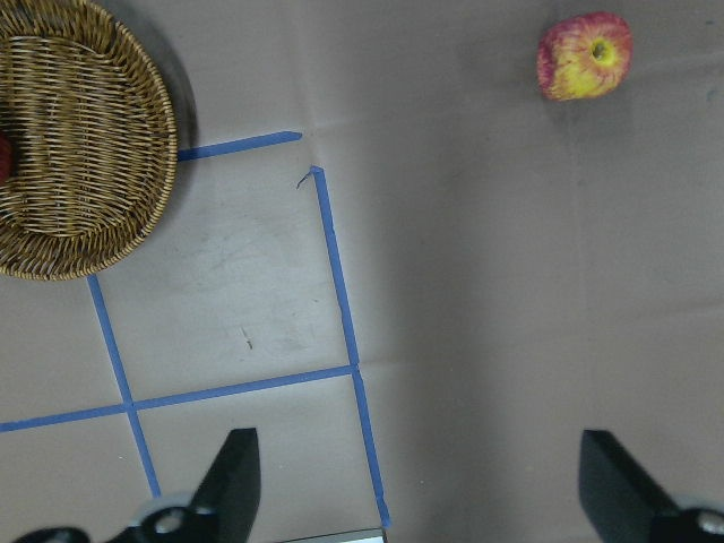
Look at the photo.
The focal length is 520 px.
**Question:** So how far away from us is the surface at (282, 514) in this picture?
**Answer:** I'd estimate 56.0 centimetres.

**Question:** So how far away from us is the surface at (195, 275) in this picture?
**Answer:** I'd estimate 50.4 centimetres.

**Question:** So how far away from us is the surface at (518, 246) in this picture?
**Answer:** I'd estimate 50.6 centimetres.

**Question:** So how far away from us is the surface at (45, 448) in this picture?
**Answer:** I'd estimate 53.8 centimetres.

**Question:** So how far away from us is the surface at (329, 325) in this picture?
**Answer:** I'd estimate 51.8 centimetres.

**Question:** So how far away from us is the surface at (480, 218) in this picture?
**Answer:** I'd estimate 49.9 centimetres.

